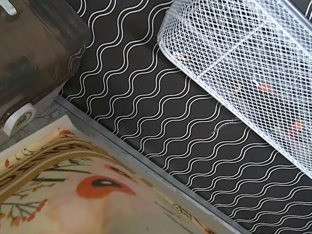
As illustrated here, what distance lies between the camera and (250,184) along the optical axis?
67.7 centimetres

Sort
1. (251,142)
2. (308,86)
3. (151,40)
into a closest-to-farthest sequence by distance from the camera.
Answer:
(308,86) < (151,40) < (251,142)

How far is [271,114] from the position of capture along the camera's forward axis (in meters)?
0.380

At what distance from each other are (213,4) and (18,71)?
23.6 cm

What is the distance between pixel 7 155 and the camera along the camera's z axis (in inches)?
6.95

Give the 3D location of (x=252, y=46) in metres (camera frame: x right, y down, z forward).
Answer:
(0.102, -0.071, 0.323)

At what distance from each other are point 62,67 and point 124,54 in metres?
0.150

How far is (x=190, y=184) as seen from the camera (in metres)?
0.714

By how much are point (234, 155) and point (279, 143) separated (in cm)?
22.6

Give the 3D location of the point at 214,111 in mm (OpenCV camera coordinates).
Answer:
(110, -9, 562)

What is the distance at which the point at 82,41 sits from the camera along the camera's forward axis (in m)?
0.404

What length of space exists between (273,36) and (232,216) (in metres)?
0.576

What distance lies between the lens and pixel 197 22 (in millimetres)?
314

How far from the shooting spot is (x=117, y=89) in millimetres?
566

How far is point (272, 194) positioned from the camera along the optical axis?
2.249ft

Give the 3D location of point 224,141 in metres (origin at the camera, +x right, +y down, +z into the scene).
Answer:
(0.141, 0.052, 0.606)

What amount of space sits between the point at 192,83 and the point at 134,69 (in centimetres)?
11.4

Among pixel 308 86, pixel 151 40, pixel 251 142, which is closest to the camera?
pixel 308 86

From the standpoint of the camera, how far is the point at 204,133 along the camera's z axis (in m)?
0.601

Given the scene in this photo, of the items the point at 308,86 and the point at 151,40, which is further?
the point at 151,40

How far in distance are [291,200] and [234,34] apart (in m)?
0.517
